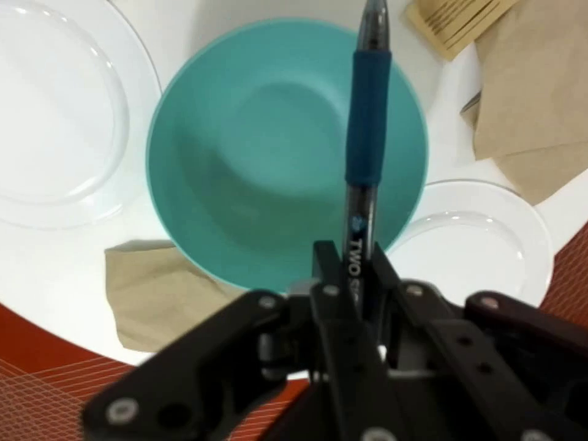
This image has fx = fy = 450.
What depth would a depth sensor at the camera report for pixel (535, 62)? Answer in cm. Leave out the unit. 32.0
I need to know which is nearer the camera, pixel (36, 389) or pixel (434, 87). pixel (434, 87)
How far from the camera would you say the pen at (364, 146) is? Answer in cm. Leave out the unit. 14.3
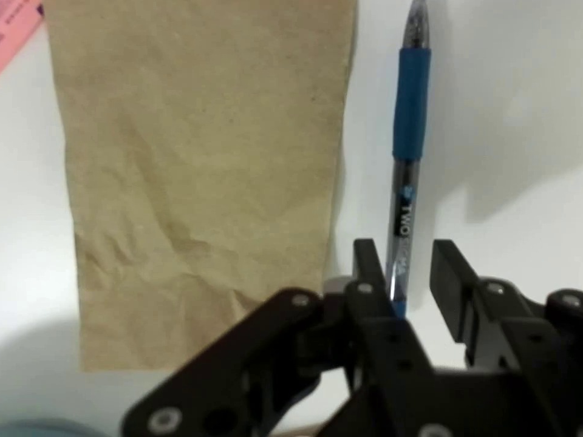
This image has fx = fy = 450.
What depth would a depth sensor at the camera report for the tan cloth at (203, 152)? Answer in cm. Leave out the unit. 17.5
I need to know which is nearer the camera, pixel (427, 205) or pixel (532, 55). pixel (532, 55)
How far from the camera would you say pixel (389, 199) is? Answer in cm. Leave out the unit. 18.5
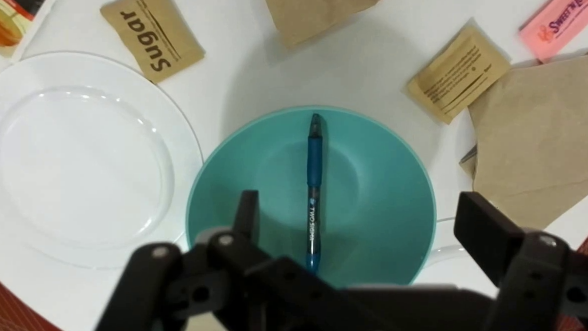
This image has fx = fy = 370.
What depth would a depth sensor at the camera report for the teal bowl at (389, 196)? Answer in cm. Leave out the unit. 29.2
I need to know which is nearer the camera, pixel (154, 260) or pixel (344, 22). pixel (154, 260)
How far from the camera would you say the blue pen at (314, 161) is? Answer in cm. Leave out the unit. 28.1
